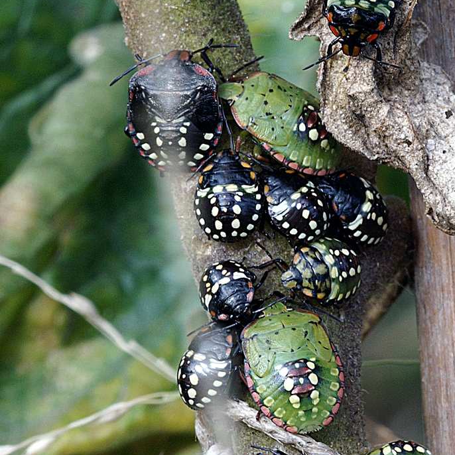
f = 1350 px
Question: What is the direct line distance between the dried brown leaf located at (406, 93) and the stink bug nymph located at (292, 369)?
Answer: 2.7cm.

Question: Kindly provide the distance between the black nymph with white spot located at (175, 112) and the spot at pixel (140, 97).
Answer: 0.4cm.

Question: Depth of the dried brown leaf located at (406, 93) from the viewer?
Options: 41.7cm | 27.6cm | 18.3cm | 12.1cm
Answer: 12.1cm

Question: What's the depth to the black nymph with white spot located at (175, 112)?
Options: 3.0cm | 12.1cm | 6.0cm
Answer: 12.1cm

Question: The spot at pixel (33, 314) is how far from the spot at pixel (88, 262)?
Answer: 1.0cm.

